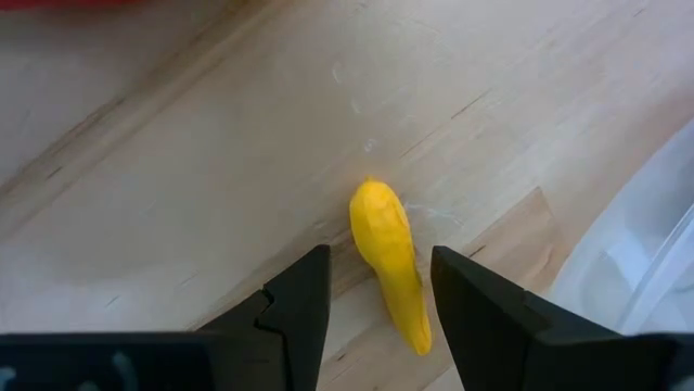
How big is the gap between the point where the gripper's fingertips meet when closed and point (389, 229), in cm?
1.5

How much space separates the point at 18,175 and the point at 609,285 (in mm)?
205

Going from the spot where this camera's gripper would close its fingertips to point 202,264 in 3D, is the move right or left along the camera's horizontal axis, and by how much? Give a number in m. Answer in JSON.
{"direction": "left", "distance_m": 0.052}

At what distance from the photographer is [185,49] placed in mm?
83

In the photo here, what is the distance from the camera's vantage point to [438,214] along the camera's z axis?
0.114 m

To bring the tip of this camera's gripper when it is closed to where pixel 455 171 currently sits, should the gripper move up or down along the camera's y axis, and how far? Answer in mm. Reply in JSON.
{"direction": "up", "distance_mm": 28}

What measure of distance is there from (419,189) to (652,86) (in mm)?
93

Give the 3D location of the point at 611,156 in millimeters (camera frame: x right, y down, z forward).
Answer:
(95, -15, 127)

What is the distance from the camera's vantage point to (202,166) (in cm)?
9.0

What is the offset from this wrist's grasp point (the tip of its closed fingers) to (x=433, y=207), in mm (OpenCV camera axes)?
(16, -16, 3)

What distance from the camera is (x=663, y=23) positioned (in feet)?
0.377

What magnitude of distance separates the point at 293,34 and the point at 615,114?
4.44 inches

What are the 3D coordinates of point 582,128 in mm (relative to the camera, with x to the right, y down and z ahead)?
(80, -24, 119)

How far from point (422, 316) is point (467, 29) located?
86 mm

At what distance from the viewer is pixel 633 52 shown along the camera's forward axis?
0.378 ft

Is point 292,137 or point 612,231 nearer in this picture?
point 292,137

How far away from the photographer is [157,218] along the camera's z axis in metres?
0.092

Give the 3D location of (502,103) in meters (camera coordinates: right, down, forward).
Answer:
(0.047, -0.029, 0.108)

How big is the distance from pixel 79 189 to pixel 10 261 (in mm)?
27

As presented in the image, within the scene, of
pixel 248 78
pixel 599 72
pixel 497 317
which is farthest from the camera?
pixel 599 72

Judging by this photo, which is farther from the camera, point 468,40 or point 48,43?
point 468,40

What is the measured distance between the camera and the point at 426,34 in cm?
9.4

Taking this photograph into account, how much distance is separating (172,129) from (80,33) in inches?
1.10

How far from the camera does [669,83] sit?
0.124 meters

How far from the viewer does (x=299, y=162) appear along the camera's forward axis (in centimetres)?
9.7

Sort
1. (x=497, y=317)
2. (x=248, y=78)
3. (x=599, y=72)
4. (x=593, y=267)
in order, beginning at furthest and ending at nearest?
(x=593, y=267)
(x=599, y=72)
(x=248, y=78)
(x=497, y=317)

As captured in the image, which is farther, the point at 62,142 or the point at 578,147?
the point at 578,147
